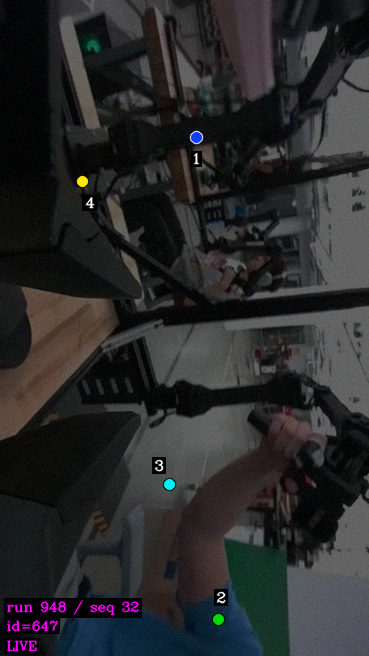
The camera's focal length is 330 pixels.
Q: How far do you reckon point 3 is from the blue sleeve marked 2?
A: 3.03 metres
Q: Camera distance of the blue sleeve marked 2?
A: 0.63 metres
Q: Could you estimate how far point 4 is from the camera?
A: 0.68 metres
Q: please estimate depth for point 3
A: 3.47 metres
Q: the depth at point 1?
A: 0.60 metres
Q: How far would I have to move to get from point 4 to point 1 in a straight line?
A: 0.25 metres
